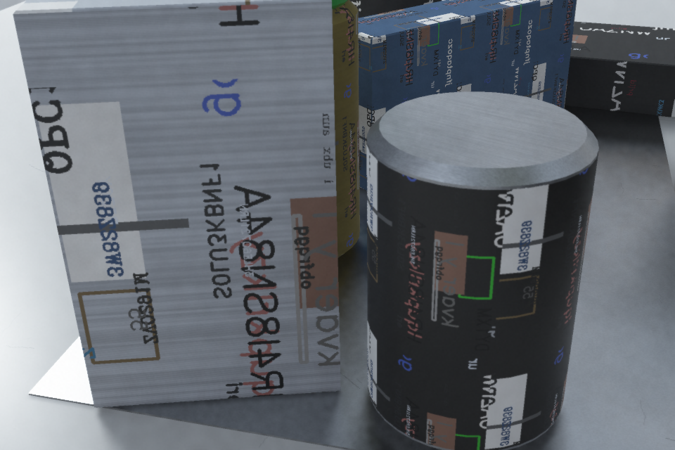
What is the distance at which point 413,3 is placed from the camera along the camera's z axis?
1.915ft

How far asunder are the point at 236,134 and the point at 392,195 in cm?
5.5

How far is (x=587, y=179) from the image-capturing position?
0.821 ft

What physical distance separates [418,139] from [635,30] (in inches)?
17.22

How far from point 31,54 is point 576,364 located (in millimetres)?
233

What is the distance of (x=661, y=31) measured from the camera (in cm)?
62.2

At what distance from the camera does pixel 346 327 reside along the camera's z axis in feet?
1.175

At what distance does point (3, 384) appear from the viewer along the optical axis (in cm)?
33.0

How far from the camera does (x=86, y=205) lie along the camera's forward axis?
0.899 feet

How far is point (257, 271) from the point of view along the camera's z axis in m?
0.291

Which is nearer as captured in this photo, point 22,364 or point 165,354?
point 165,354

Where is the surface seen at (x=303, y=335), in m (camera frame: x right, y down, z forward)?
(-0.013, 0.041, 0.306)

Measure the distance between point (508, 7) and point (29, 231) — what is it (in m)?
0.297

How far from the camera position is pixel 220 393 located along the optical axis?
1.036 feet

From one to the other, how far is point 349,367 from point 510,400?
79 mm

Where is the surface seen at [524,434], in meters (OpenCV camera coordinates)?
(0.064, 0.072, 0.285)

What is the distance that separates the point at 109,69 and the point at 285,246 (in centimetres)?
8.3

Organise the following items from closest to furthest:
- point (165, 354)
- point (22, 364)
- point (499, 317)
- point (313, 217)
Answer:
point (499, 317)
point (313, 217)
point (165, 354)
point (22, 364)

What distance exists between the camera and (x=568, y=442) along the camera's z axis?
0.294m

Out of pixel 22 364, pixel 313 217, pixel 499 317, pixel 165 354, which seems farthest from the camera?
pixel 22 364

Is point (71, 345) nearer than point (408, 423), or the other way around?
point (408, 423)

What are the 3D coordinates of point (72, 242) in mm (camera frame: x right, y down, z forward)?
(-90, 6, 280)
